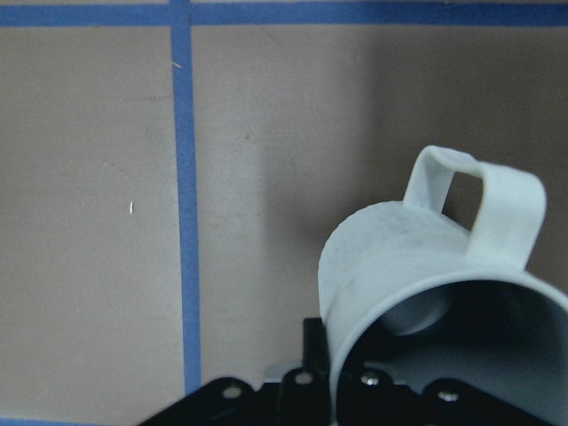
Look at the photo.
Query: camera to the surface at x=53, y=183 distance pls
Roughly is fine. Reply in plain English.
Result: I'd estimate 22 centimetres.
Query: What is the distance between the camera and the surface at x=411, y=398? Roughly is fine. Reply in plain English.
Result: 10 centimetres or so.
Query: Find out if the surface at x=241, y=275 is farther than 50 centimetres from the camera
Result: no
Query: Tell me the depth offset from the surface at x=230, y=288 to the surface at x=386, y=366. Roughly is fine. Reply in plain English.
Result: Around -4 centimetres, I think.
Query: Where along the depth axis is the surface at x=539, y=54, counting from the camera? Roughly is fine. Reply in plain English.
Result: It's 19 centimetres away.
